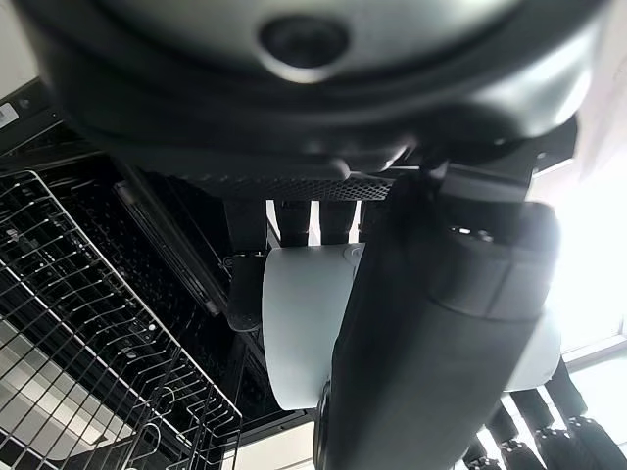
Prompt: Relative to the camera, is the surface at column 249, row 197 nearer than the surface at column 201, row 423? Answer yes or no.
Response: Yes.

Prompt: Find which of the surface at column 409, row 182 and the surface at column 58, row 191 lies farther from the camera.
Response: surface at column 58, row 191

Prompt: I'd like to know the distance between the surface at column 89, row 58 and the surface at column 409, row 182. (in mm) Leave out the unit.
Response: 58

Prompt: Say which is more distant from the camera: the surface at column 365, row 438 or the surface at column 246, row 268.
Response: surface at column 246, row 268

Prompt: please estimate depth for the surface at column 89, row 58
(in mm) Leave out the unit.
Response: 45

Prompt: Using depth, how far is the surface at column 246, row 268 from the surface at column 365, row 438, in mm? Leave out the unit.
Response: 89

